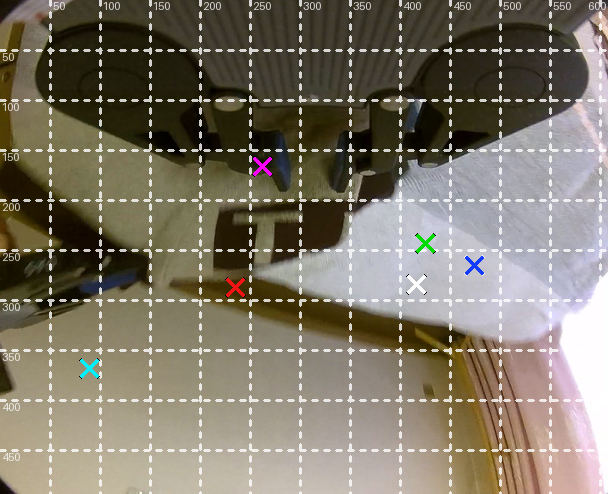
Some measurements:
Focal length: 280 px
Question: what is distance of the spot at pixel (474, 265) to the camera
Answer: Around 461 millimetres

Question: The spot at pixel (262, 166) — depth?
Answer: Around 107 millimetres

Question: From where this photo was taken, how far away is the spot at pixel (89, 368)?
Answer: Around 888 millimetres

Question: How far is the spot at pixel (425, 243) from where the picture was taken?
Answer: Around 424 millimetres

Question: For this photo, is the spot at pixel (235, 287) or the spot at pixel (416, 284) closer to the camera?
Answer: The spot at pixel (416, 284)

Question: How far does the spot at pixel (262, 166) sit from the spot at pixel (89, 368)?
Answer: Around 1341 millimetres

